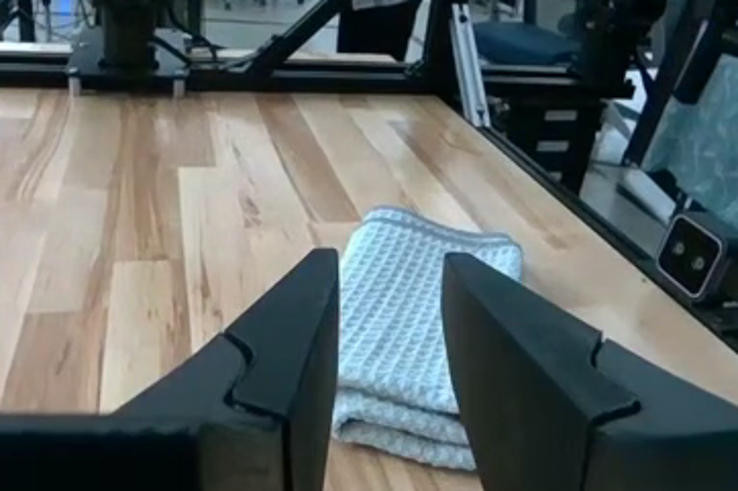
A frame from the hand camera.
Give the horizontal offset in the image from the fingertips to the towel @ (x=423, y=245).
0.044 metres right, approximately.

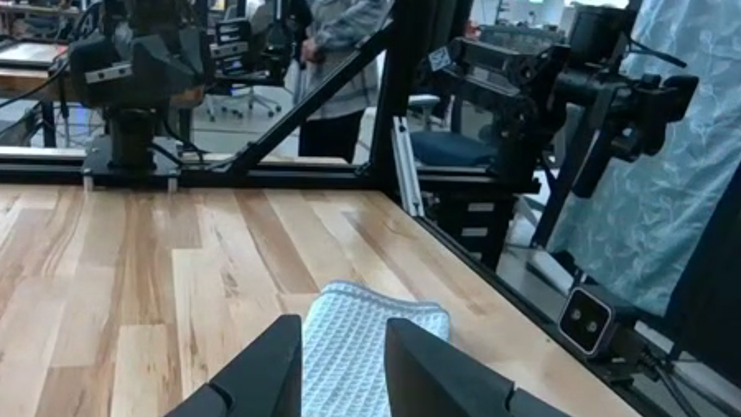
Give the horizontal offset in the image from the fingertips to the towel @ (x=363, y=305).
0.039 metres right, approximately.

